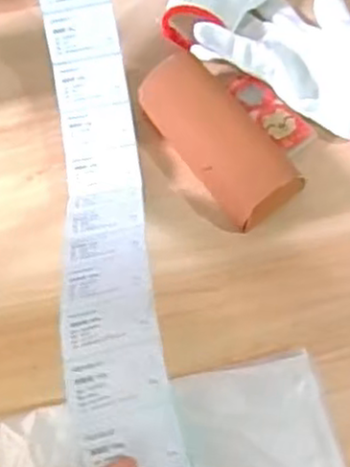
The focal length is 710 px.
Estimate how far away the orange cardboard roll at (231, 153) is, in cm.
57.5
